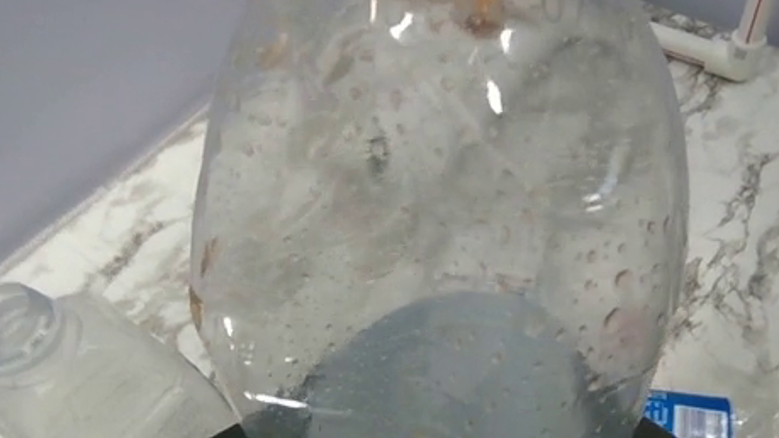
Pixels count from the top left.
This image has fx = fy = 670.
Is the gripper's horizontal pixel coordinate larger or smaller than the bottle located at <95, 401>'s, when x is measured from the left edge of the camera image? larger
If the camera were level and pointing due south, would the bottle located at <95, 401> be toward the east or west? east
